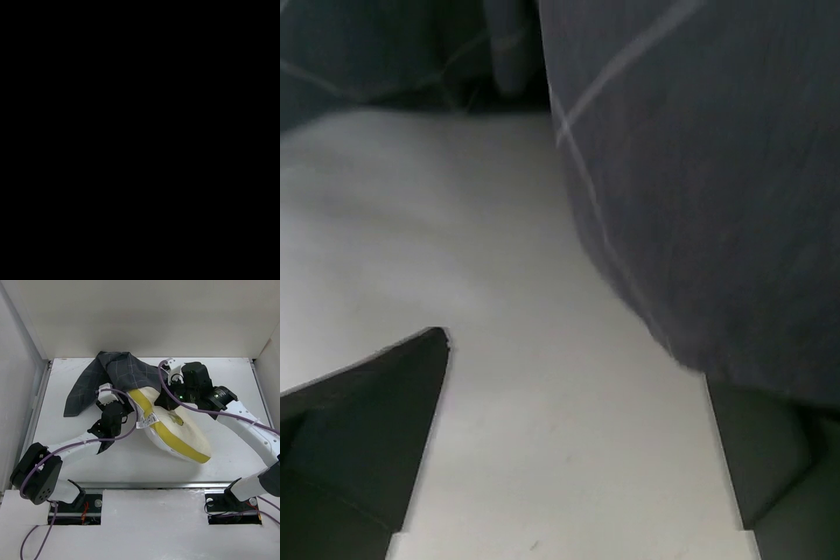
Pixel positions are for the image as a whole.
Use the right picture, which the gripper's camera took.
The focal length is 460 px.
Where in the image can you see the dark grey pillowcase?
(773, 175)

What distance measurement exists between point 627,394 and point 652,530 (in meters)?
0.08

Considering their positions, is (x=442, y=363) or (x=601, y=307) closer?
(x=442, y=363)

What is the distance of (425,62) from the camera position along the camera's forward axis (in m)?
0.32

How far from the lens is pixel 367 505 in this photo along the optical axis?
99 mm

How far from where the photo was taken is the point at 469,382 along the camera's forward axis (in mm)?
263

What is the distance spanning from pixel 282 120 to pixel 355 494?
0.26 m

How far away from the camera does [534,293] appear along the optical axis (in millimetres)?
298

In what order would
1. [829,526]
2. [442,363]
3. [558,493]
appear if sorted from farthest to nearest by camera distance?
[558,493], [442,363], [829,526]

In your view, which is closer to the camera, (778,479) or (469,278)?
(778,479)

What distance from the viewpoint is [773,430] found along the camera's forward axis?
3.45 inches

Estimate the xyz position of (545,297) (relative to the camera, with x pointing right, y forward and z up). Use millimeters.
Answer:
(-9, 300, -11)

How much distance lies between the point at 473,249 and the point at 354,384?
19.9cm

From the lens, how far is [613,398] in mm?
291

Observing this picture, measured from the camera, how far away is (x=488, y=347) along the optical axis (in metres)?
0.27

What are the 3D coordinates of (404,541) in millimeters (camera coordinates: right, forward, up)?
(-75, 223, -127)

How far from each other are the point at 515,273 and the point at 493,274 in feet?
0.04

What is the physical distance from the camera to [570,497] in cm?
25.8
